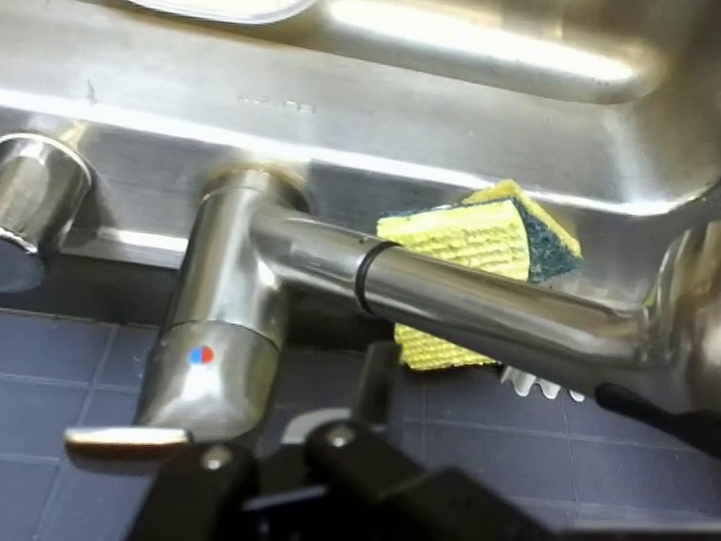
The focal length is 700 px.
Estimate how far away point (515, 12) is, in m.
0.415
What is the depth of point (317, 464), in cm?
10.9
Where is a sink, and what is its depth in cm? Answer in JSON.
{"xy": [189, 79], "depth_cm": 35.5}
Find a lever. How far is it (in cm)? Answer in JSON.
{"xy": [126, 438], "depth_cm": 16.7}
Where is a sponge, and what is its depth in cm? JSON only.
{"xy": [465, 234], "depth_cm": 33.3}
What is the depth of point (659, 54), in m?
0.419
